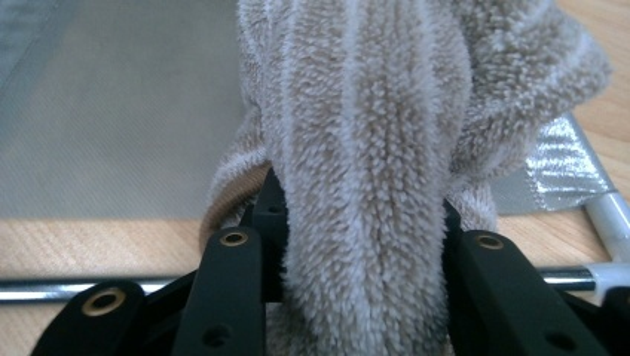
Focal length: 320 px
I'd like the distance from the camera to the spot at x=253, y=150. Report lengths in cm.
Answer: 9.2 centimetres from the camera.
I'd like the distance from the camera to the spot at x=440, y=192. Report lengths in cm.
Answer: 6.9 centimetres from the camera.
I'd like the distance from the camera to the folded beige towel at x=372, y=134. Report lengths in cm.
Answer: 6.6 centimetres from the camera.
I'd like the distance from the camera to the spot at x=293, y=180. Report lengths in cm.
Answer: 7.0 centimetres from the camera.
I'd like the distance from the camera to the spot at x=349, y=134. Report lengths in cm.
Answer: 6.6 centimetres from the camera.
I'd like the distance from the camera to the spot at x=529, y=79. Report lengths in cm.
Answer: 7.5 centimetres from the camera.
